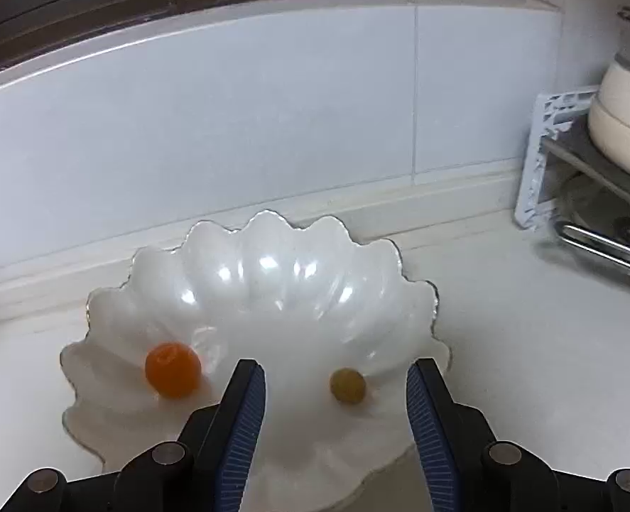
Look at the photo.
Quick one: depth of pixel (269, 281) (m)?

I'd say 0.393 m.

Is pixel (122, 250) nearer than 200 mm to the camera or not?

no

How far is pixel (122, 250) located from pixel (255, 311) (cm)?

Just about 15.5 cm.

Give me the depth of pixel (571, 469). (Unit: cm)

Looks like 24.6 cm.

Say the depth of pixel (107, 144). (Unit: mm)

It's 352 mm away.

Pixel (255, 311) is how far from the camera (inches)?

I'd estimate 15.2 in.

